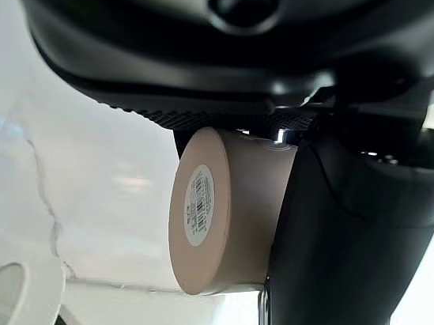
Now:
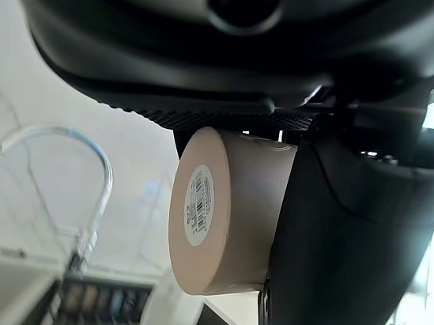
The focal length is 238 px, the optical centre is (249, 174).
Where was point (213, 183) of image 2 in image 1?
moved
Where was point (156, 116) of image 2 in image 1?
on the gripper
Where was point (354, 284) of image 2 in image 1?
on the gripper
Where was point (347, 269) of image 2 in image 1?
on the gripper
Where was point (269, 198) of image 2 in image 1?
moved
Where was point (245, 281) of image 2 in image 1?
on the gripper
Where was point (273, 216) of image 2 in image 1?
moved
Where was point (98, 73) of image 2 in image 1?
on the gripper
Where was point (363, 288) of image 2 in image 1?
on the gripper
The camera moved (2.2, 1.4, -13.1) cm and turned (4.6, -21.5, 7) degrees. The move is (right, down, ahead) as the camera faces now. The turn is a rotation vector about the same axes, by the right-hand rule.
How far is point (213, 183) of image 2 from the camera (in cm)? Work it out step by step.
Same point in image 1: it moved, so can't triangulate
Estimated depth ~ 8.7 cm
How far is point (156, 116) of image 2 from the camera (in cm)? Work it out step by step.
Same point in image 1: it moves with the camera, so can't triangulate
Estimated depth ~ 8.6 cm
